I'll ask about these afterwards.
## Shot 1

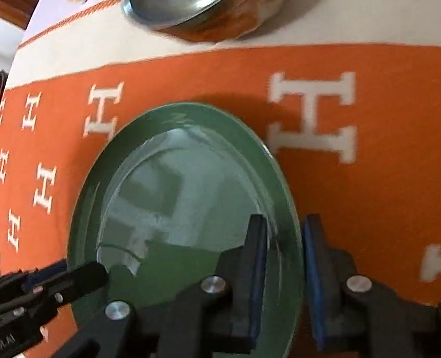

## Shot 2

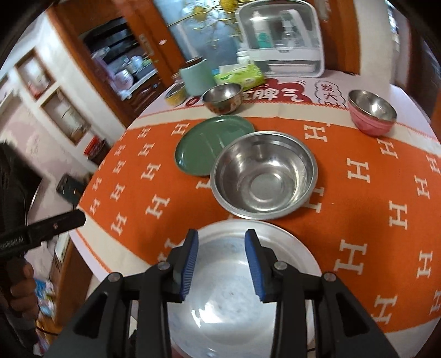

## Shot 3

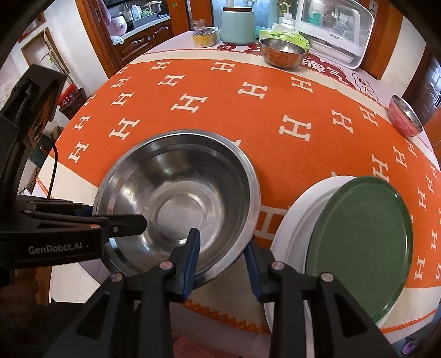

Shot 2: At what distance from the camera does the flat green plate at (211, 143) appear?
That's 35.8 centimeters.

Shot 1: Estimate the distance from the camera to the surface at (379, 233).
It's 12.7 centimeters away.

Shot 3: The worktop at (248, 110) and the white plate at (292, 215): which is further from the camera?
The worktop is further.

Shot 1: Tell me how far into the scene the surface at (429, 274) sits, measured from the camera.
Depth: 11.2 centimeters.

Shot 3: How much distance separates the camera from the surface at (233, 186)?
Around 15.2 centimeters.

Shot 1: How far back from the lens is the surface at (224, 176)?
The depth is 15.6 centimeters.

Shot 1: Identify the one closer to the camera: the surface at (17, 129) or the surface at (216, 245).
That would be the surface at (216, 245).

